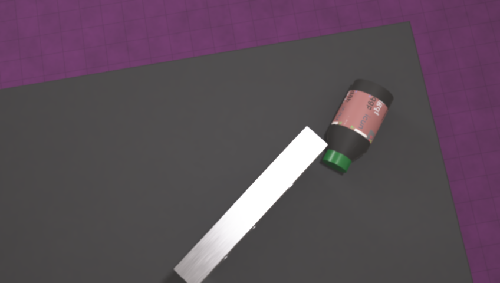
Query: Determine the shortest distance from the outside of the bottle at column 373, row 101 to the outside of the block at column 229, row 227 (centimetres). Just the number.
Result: 1.4
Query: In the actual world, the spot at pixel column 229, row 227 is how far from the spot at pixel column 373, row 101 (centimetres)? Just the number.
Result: 23.3
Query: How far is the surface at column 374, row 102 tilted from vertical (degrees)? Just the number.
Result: 78
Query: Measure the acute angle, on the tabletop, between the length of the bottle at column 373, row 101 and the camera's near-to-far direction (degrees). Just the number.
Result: 30
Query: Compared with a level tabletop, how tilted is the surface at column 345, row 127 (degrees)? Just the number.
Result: 25
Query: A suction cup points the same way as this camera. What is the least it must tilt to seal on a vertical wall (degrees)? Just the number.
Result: 80
